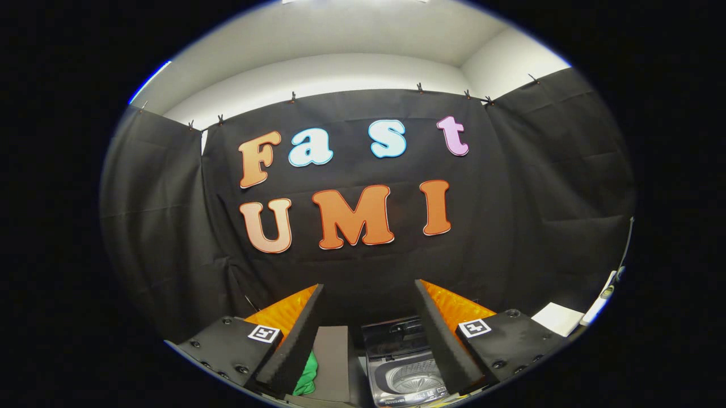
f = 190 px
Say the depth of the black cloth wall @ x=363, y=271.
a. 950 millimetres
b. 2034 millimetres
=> a
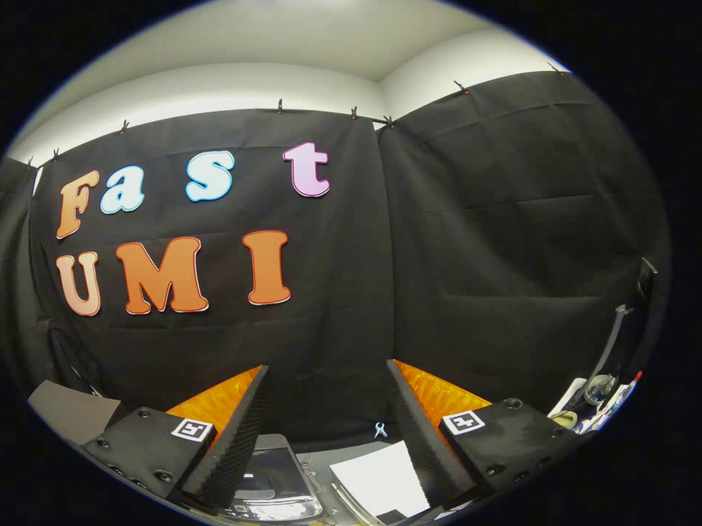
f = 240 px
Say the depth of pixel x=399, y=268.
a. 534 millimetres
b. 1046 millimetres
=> b
